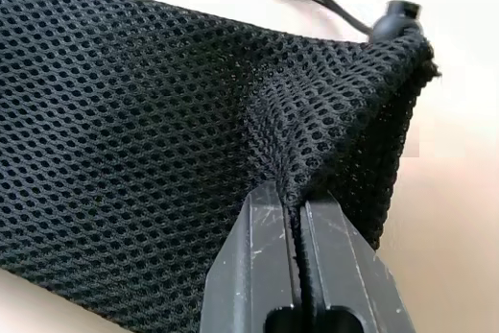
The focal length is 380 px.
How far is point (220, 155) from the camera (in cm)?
10.5
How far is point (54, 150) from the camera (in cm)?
10.4
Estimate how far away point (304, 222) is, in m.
0.069
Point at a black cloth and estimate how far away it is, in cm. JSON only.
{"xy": [114, 120], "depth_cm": 10.5}
